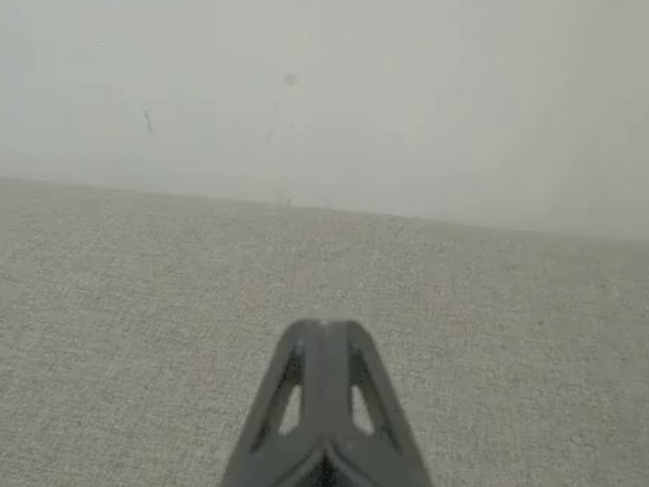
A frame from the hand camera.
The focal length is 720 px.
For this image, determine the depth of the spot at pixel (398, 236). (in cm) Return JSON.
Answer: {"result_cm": 44}
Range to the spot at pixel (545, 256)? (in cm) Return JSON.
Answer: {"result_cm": 43}
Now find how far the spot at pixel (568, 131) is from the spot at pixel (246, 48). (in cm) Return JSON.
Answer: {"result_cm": 26}
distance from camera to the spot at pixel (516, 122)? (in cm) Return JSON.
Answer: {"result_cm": 56}
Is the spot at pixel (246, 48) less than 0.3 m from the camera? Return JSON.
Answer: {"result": false}
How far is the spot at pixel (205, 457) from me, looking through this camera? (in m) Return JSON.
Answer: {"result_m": 0.28}
